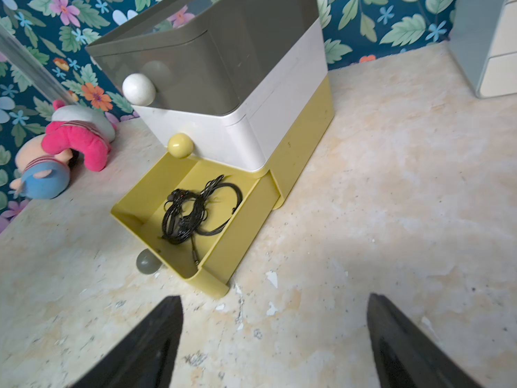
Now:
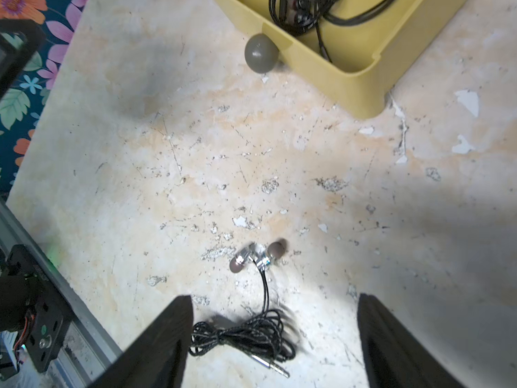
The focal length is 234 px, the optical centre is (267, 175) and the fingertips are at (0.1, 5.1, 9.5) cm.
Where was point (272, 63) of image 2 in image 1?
[158, 265]
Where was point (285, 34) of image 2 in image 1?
[156, 254]
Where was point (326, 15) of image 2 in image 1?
[197, 230]
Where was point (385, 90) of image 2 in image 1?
[223, 279]
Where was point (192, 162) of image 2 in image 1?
[80, 365]
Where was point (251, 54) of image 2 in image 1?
[140, 263]
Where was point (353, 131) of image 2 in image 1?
[212, 309]
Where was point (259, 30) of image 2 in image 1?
[146, 247]
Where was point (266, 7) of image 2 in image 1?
[159, 227]
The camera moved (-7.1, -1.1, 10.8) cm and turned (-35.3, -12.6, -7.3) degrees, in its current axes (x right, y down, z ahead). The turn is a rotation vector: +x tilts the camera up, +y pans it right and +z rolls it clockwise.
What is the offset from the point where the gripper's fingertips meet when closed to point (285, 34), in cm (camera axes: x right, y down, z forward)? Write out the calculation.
Same point in image 1: (156, 254)
Lens distortion: small
Corrected for the turn = (156, 254) rotated by (35.3, 12.6, 7.3) degrees = (215, 94)
Disparity in x = 215 - 285 = -70 px
Pixels from centre = 215 - 267 = -52 px
Depth = (focal length * move right - pixels from centre * move ahead) / disparity = (234 * (-7.1) - (-52) * 10.8) / (-70) = (-1661.4 - (-561.6)) / (-70) = -1099.8 / (-70) = 15.7 cm
Right of the camera ~ 1.2 cm
Down from the camera ~ -8.8 cm
Offset = (right, down, depth) - fingertips = (1.2, -8.8, 15.7) - (0.1, 5.1, 9.5) = (1.1, -13.9, 6.2) cm
Would the fingertips close on that exact spot? no
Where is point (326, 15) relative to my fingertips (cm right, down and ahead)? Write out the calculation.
Same point in image 1: (197, 230)
Lens distortion: small
Corrected for the turn = (197, 230) rotated by (35.3, 12.6, 7.3) degrees = (253, 74)
Disparity in x = 253 - 326 = -73 px
Pixels from centre = 253 - 267 = -14 px
Depth = (focal length * move right - pixels from centre * move ahead) / disparity = (234 * (-7.1) - (-14) * 10.8) / (-73) = (-1661.4 - (-151.2)) / (-73) = -1510.2 / (-73) = 20.7 cm
Right of the camera ~ 5.1 cm
Down from the camera ~ -13.2 cm
Offset = (right, down, depth) - fingertips = (5.1, -13.2, 20.7) - (0.1, 5.1, 9.5) = (5.0, -18.3, 11.2) cm
Would the fingertips close on that exact spot? no
